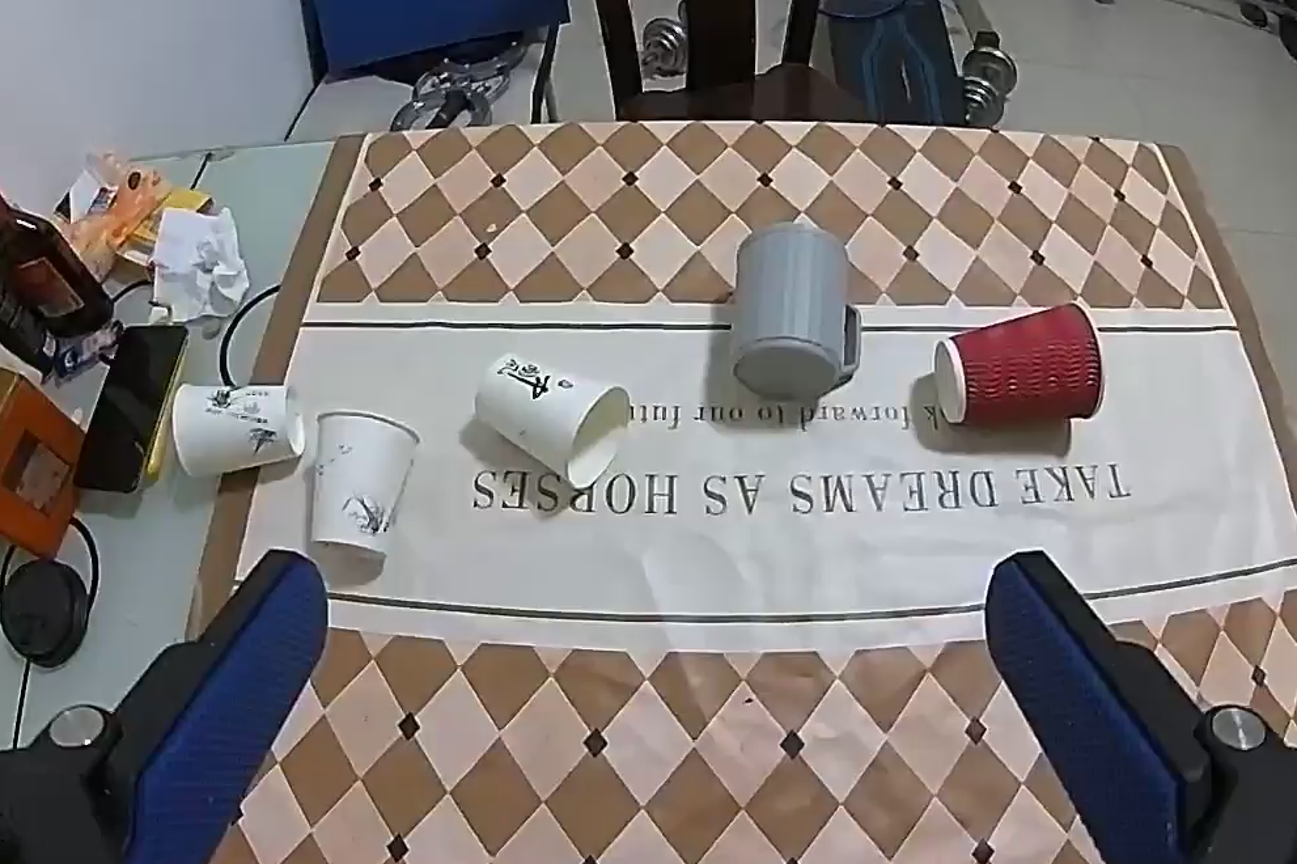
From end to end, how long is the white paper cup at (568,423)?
About 10.4cm.
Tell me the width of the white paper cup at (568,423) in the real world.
It's about 6.0cm across.
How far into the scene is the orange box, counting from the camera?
44.7cm.
